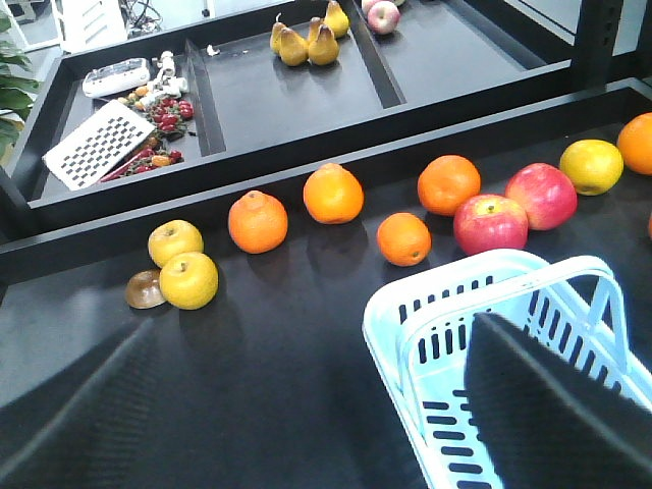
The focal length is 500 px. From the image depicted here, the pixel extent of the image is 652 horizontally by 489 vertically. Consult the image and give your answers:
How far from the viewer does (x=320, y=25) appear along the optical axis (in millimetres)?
1199

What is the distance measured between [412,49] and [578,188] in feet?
2.02

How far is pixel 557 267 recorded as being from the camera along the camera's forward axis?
0.38 m

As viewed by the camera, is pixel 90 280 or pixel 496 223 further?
pixel 90 280

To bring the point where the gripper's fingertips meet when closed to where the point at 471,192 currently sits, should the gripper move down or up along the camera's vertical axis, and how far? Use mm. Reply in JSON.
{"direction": "up", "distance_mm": 76}

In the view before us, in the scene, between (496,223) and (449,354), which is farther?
(496,223)

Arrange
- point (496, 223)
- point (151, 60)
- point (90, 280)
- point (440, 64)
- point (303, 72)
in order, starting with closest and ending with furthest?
1. point (496, 223)
2. point (90, 280)
3. point (440, 64)
4. point (303, 72)
5. point (151, 60)

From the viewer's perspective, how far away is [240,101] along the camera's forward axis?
1.17m

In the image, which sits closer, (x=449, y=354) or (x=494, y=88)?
(x=449, y=354)

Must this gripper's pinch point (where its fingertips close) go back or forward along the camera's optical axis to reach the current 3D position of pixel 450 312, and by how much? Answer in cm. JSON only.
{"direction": "forward", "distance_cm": 24.3}

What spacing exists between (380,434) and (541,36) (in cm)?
89.1

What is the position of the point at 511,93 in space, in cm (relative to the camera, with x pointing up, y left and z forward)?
(23.6, -35.5, 91.7)

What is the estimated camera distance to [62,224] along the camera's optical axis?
0.90m

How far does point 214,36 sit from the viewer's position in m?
1.40

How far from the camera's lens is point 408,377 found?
1.288 ft

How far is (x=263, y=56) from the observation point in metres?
1.32

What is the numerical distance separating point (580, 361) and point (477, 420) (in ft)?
1.38

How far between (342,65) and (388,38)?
0.529ft

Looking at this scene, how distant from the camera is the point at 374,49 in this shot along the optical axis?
1160 mm

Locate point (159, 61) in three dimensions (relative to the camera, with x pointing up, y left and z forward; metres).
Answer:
(0.432, 0.413, 1.347)

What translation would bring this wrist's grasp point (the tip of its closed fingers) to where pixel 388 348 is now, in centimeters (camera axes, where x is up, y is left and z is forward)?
(-8.5, -6.7, 34.4)

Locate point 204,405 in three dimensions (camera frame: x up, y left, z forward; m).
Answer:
(-0.219, 0.133, 0.610)

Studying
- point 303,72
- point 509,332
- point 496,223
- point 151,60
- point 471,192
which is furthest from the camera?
point 151,60

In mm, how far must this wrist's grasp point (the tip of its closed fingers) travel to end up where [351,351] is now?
529

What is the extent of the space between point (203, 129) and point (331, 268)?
49.3 centimetres

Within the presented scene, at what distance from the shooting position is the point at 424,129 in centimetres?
93.0

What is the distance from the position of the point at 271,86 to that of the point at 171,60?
319 mm
